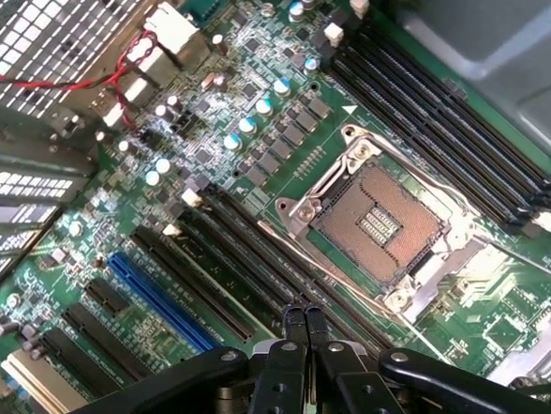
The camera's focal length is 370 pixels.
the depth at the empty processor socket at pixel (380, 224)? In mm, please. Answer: 205
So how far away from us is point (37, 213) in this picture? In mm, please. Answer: 202
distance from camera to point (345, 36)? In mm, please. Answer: 195
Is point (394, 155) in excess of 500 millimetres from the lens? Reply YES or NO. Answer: NO
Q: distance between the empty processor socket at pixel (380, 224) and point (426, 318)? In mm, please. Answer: 59
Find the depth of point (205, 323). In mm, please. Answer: 213
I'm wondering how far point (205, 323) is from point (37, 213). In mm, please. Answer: 112
